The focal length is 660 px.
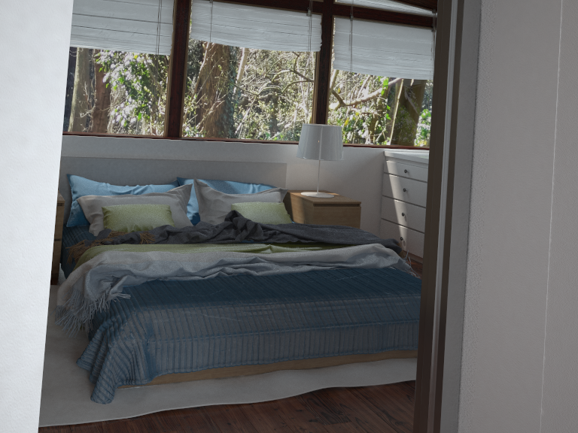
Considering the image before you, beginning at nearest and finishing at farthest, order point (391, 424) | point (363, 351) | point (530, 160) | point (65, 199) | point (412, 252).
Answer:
point (530, 160) < point (391, 424) < point (363, 351) < point (65, 199) < point (412, 252)

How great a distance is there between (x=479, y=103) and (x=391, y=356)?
227cm

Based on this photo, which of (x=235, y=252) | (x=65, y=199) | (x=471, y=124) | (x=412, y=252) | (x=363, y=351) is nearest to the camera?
(x=471, y=124)

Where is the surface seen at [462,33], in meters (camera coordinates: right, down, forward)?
(0.39, -0.40, 1.43)

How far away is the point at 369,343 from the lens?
344 cm

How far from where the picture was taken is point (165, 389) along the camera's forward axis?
300 centimetres

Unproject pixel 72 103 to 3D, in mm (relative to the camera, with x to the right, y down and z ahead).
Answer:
(-1694, -868, 5035)

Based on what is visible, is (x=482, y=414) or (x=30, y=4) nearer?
(x=30, y=4)

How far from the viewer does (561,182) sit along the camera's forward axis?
128 centimetres

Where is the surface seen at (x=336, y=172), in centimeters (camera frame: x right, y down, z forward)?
(42, -39, 597)

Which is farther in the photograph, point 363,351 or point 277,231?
point 277,231

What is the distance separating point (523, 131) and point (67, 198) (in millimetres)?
4231

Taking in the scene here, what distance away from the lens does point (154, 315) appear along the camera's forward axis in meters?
3.08

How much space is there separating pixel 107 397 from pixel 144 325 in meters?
0.32

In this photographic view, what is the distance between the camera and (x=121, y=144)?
5121 millimetres

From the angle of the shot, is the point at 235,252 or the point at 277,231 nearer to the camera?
the point at 235,252

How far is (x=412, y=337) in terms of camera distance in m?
3.54

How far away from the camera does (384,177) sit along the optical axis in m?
6.15

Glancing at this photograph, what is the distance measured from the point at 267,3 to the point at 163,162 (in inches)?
65.6

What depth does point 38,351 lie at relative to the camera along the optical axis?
0.59 m

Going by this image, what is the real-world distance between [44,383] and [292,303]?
116 centimetres

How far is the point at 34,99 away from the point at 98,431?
2335 mm

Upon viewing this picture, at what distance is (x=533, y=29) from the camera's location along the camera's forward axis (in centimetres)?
131
